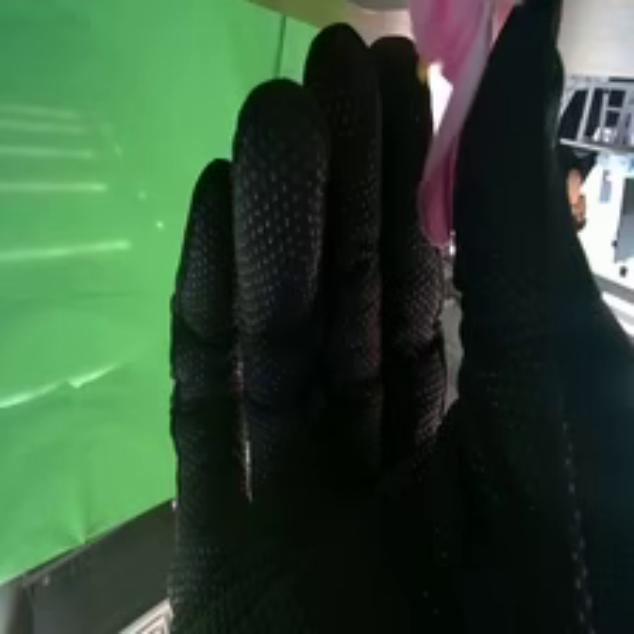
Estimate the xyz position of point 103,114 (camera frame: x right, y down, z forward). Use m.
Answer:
(-0.598, -0.311, 0.873)

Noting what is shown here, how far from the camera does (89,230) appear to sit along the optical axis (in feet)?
3.014

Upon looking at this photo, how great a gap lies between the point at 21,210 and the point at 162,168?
349 millimetres

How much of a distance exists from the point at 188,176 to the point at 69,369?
0.492 metres

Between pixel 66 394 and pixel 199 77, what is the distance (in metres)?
0.694

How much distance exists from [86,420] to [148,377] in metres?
0.194

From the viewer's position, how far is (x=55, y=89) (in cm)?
81.2

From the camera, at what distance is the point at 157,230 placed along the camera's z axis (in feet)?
3.356

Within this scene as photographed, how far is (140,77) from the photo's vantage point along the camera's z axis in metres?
0.902

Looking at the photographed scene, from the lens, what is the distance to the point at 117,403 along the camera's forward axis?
1.082 m

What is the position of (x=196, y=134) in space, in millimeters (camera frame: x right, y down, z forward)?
(-397, -327, 1024)

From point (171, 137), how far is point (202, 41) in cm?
19.2

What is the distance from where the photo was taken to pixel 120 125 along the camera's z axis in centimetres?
90.2

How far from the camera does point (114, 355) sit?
1041 mm

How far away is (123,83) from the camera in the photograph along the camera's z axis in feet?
2.899

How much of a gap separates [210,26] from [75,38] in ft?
1.150

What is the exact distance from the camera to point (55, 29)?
79.0 cm

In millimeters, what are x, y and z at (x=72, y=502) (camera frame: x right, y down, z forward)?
(-836, 355, 1067)
